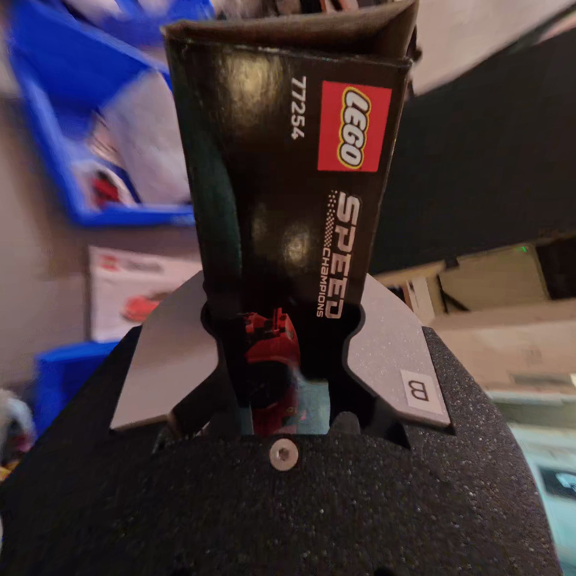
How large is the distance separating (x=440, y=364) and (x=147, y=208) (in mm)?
338

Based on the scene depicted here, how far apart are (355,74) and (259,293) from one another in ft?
0.208

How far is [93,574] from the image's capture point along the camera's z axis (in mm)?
36

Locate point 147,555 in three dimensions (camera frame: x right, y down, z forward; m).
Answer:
(-0.022, 0.042, 0.038)

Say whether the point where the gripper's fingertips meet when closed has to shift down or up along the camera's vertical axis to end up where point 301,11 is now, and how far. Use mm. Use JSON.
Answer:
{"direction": "up", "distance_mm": 2108}

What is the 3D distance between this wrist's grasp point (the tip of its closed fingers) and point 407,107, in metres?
0.453

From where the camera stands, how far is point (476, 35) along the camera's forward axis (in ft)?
11.486

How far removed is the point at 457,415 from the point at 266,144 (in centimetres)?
8.5

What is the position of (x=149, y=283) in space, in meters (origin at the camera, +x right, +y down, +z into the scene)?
(-0.211, -0.006, 0.370)

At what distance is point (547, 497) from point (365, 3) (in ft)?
20.949

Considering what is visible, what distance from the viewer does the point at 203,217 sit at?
0.069m

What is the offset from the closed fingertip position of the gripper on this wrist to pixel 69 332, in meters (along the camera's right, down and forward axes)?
(-0.265, 0.063, 0.150)

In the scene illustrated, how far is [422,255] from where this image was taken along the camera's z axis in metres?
0.409

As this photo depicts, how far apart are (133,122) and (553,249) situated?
23.808 ft

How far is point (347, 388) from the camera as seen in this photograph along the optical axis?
7.3 centimetres

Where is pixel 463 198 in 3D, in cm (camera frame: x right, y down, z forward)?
(27.9, -14.2, 38.5)

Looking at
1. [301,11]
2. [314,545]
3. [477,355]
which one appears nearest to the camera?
[314,545]

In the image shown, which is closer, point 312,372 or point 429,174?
point 312,372

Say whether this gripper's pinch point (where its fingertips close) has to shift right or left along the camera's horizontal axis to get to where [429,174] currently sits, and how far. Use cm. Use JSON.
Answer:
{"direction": "right", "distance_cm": 23.6}

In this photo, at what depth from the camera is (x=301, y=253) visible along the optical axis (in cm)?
7.7

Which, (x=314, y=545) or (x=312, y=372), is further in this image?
(x=312, y=372)

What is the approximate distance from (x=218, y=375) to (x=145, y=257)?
1.207 feet

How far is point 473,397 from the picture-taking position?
0.065 metres

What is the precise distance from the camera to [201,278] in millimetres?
114

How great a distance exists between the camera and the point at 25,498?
0.047m

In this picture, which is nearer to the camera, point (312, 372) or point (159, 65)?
point (312, 372)

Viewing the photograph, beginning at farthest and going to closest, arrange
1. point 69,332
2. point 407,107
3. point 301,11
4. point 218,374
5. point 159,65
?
1. point 301,11
2. point 407,107
3. point 159,65
4. point 69,332
5. point 218,374
